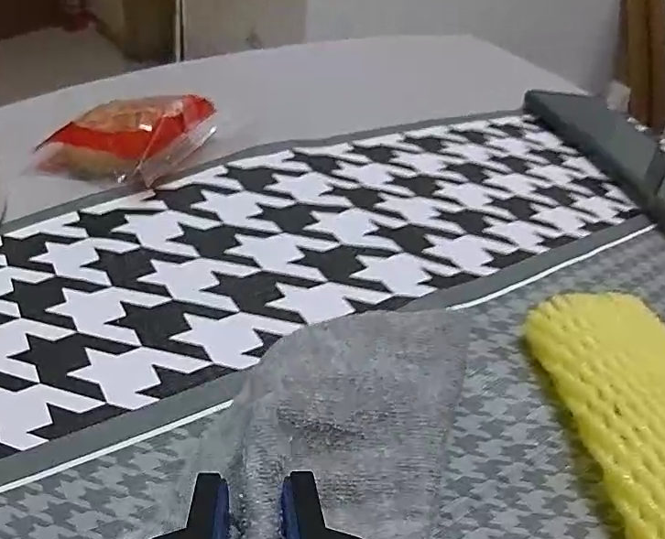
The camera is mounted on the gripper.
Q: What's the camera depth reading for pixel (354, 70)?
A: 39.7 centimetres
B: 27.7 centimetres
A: A
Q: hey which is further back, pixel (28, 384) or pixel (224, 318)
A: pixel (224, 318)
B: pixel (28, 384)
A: A
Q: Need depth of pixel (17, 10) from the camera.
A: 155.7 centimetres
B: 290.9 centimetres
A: B
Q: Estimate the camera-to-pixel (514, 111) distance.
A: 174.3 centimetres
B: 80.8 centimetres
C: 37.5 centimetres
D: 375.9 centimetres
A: C
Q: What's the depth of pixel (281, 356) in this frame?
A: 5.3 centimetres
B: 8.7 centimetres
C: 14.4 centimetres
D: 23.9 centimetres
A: C
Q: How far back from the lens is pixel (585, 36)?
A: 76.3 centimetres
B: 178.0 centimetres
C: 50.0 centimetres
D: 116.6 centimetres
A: B
